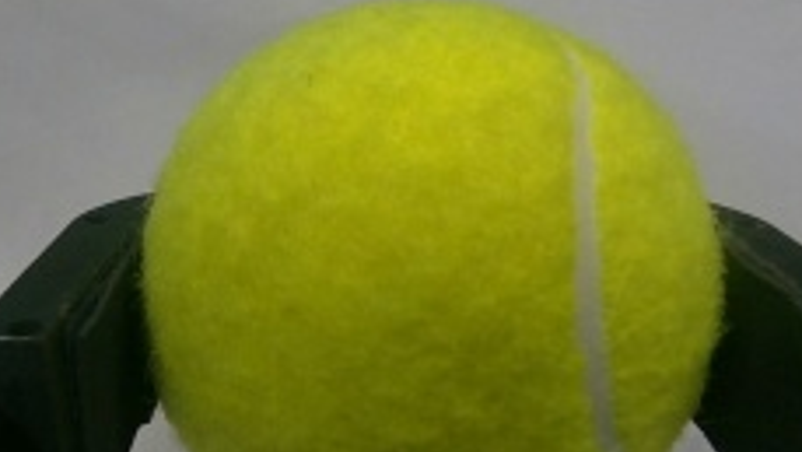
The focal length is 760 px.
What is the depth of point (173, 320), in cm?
6.0
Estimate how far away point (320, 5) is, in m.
0.281
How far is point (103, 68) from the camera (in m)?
0.246
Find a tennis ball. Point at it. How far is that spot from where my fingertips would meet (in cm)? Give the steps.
Where the fingertips would meet: at (408, 285), depth: about 11.2 cm
Tennis ball: at (436, 250), depth: about 5.1 cm
Forward = object depth - fingertip depth = 5.1 - 11.2 = -6.1 cm
Right of the fingertips: about -0.3 cm
Down from the fingertips: about -0.7 cm
Distance = sqrt(forward^2 + right^2 + down^2) = sqrt((-6.1)^2 + (-0.3)^2 + (-0.7)^2) = 6.1 cm
